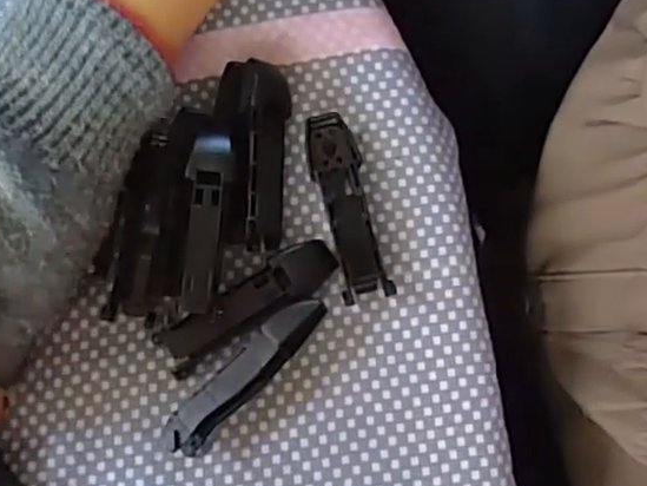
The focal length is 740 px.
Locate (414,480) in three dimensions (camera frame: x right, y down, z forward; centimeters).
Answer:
(3.1, 8.2, 25.5)

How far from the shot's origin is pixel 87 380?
25.7cm

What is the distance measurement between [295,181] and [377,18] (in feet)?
0.243

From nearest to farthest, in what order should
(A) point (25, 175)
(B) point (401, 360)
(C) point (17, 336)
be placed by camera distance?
1. (A) point (25, 175)
2. (C) point (17, 336)
3. (B) point (401, 360)

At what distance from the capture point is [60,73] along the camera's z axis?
0.223 meters

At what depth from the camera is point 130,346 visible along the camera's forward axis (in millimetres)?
260

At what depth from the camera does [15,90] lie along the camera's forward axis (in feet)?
0.724

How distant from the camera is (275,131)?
26.3 centimetres

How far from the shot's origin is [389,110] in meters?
0.280

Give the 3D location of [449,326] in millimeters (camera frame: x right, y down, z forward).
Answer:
(45, 30, 265)

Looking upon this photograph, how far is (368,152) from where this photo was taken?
276 mm

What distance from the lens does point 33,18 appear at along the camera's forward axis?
0.225m

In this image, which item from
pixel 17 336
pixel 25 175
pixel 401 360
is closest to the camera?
pixel 25 175

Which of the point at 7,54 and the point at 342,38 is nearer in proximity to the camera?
the point at 7,54

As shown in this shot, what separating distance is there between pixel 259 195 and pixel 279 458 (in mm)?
92

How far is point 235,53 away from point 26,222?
111 mm

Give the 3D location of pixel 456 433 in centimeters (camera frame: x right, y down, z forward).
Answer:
(4.6, 6.6, 25.8)

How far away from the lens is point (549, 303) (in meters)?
0.319

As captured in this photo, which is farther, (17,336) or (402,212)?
(402,212)

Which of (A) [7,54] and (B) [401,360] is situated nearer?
(A) [7,54]

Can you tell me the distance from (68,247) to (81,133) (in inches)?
1.39

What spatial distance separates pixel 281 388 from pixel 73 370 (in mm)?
74
